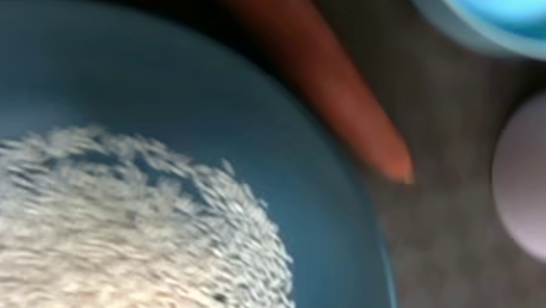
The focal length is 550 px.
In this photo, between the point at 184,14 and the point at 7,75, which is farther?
the point at 184,14

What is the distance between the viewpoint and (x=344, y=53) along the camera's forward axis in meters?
0.20

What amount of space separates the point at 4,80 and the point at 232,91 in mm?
76

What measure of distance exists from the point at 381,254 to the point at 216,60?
7.9 centimetres

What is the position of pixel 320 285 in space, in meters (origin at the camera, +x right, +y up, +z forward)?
(0.018, -0.048, 0.200)

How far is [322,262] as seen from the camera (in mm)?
197

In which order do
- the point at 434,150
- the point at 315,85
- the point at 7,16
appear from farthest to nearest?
the point at 434,150
the point at 315,85
the point at 7,16

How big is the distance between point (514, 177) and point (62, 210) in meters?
0.17

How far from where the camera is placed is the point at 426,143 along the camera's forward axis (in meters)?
0.22

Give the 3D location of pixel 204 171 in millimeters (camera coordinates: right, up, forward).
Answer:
(-24, -6, 211)

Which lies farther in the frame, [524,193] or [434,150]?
[434,150]

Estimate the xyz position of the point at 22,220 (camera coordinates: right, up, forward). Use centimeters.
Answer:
(-8.6, -2.3, 20.6)

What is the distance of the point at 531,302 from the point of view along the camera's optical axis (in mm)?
220

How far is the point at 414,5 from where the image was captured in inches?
8.75

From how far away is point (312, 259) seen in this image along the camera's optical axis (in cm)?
20.1

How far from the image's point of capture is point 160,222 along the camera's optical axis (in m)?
0.21

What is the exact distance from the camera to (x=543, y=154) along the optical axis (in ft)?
0.62

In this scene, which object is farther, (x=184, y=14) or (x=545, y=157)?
(x=184, y=14)

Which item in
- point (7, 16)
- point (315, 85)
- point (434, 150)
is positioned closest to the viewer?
point (7, 16)

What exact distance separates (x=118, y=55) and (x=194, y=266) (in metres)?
0.08

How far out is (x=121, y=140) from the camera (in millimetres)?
211

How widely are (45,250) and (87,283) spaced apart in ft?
0.06

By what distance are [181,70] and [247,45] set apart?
0.04 meters
